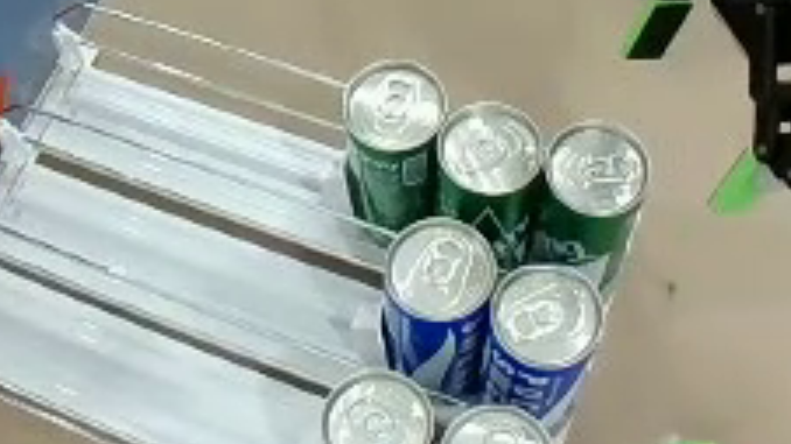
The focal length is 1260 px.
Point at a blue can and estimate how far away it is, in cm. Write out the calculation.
Position in the image: (439, 270)
Opposite edges: (385, 300), (489, 314)
Span in the image = √((489 − 385)² + (314 − 300)²) = 105 px
Actual span ≈ 4.8 cm
Depth = focal length × actual span / span in the image = 1260 × 4.8 / 105 = 57.6 cm
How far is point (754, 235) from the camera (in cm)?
72.0
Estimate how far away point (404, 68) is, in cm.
63.3
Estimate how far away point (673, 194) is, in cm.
73.7
